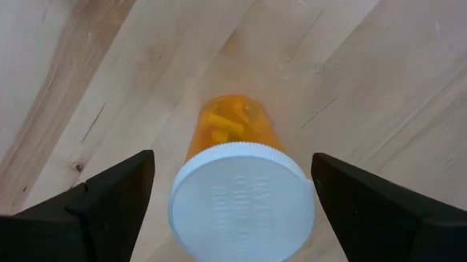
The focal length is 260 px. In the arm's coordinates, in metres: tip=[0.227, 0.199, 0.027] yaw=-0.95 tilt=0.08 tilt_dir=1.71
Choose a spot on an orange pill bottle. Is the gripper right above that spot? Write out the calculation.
Orange pill bottle: at (241, 206)
Spot straight below the gripper: (237, 165)
Offset right in the picture: about 0.000 m
Offset up in the picture: about 0.006 m (measured parallel to the ground, though from here the point appears below the landing spot)
Picture right, in the arm's axes = (cos(yaw), sin(yaw)) = (cos(-0.95), sin(-0.95)) = (0.582, -0.813)
Picture up, in the arm's axes = (-sin(yaw), cos(yaw)) = (0.813, 0.582)
Move = offset right * picture right + offset up * picture up = 0.000 * (0.582, -0.813) + 0.006 * (0.813, 0.582) = (0.005, 0.003) m
Goal = tip + move = (0.227, 0.199) + (0.005, 0.003) = (0.232, 0.202) m
Distance to move = sqrt(0.005^2 + 0.003^2) = 0.006 m
Lined up (within 0.02 m)? 0.006 < 0.02, so yes
